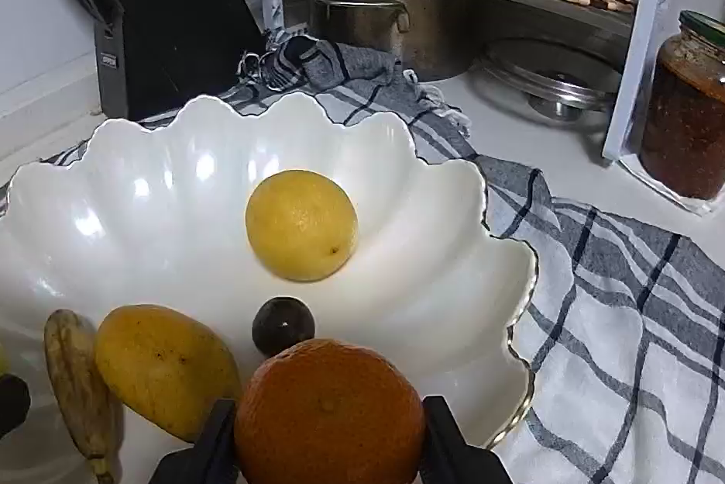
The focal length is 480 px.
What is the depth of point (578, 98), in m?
0.339
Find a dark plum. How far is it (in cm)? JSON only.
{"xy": [284, 326], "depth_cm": 21.2}
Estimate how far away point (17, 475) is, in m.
0.162
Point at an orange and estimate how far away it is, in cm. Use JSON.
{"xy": [329, 431], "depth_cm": 9.4}
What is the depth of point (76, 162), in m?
0.263
